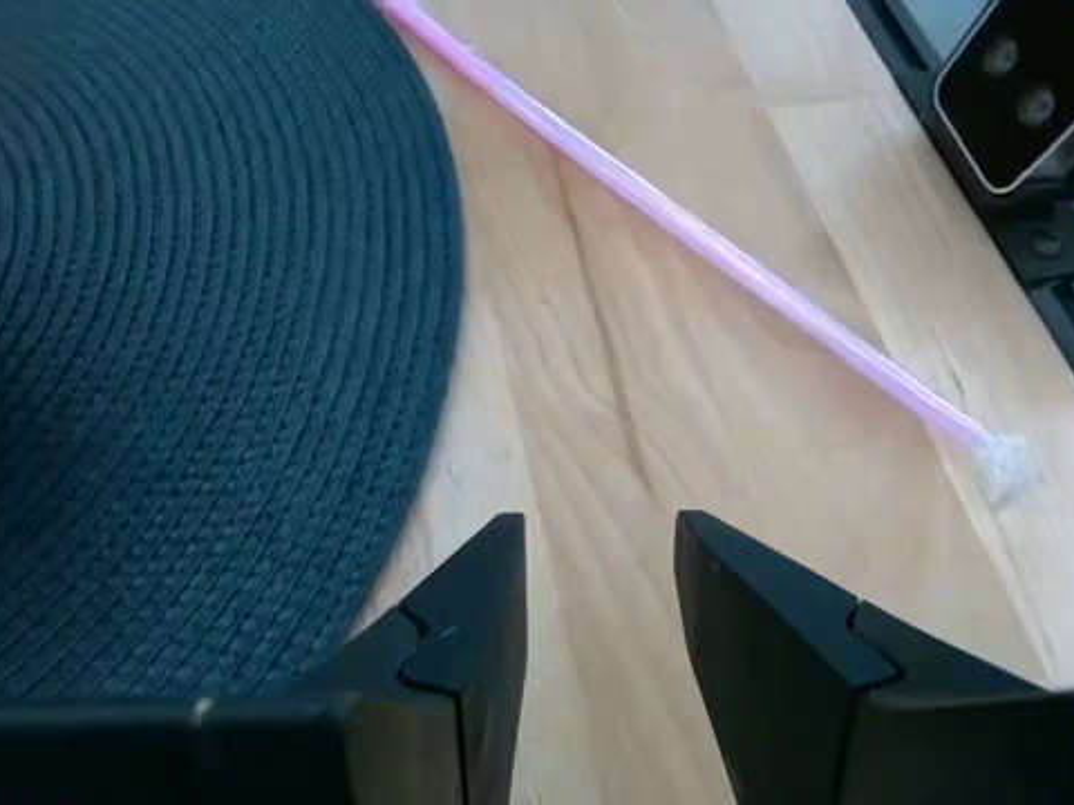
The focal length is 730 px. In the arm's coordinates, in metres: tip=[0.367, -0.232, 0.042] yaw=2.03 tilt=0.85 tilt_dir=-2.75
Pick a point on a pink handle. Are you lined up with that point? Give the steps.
Pink handle: at (551, 126)
Going straight down, the gripper lands at: (562, 608)
Gap right in the image: about -0.002 m
Gap up in the image: about 0.137 m
Image right, in the arm's axes = (cos(yaw), sin(yaw)) = (cos(2.03), sin(2.03)) = (-0.443, 0.896)
Image up, in the arm's axes = (-sin(yaw), cos(yaw)) = (-0.896, -0.443)
Move = gap right * image right + gap up * image up = -0.002 * (-0.443, 0.896) + 0.137 * (-0.896, -0.443) = (-0.122, -0.062) m
Target = tip + move = (0.367, -0.232) + (-0.122, -0.062) = (0.245, -0.294) m
Distance to move = sqrt((-0.122)^2 + (-0.062)^2) = 0.137 m
Lined up (within 0.02 m)? 0.137 >= 0.02, so no
